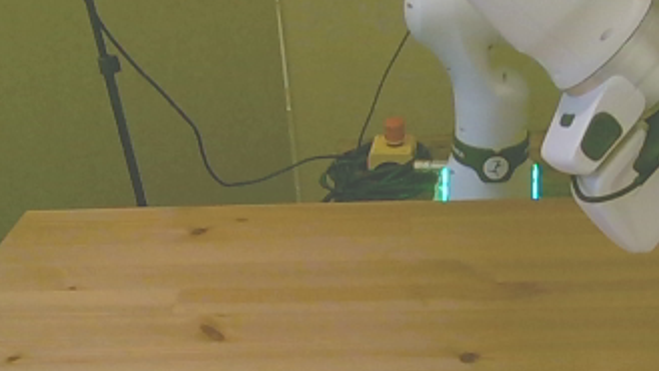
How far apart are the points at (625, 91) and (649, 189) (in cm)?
7.9
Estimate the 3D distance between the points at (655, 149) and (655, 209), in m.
0.043
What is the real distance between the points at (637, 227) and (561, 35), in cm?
14.9
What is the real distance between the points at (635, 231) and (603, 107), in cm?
9.6
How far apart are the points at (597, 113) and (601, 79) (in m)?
0.022
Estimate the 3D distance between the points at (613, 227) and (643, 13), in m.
0.145
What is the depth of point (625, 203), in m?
0.563
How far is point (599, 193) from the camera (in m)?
0.551
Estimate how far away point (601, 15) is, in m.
0.510
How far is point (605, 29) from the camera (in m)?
0.512
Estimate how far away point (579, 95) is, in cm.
54.5
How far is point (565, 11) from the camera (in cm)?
50.6
